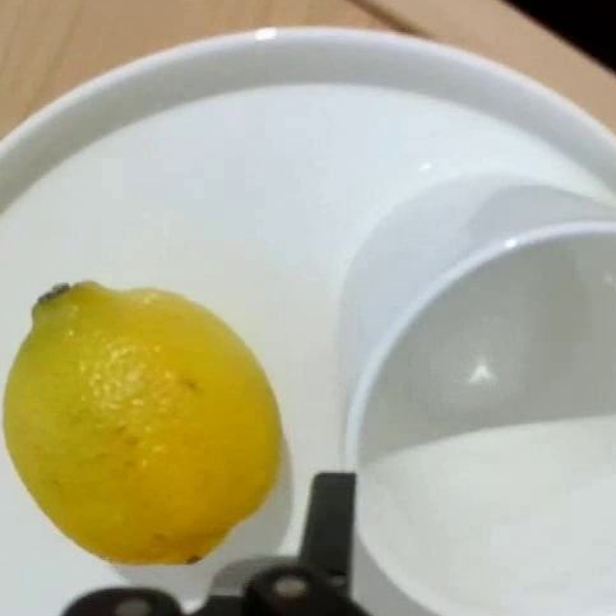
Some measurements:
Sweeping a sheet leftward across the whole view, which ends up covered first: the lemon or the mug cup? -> the mug cup
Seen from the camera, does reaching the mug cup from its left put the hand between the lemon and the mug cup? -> yes
